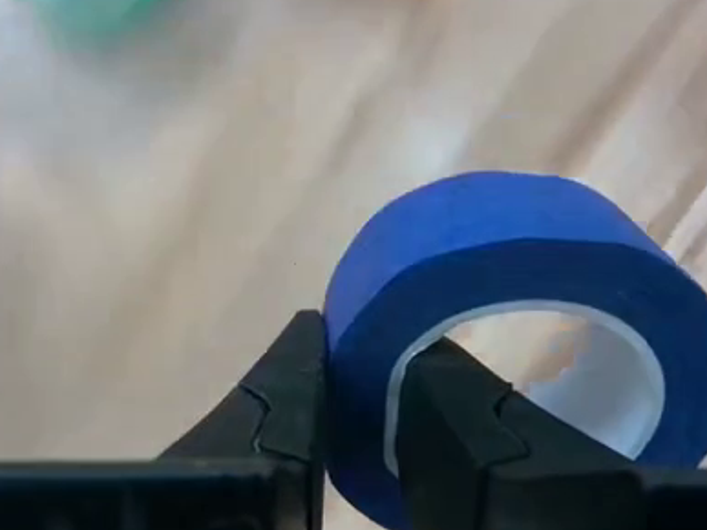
the spot at x=636, y=359 camera depth (millimeters): 89
deeper of the spot at x=81, y=382 and the spot at x=488, y=262: spot at x=81, y=382
camera depth of the spot at x=612, y=99 (millimeters): 240
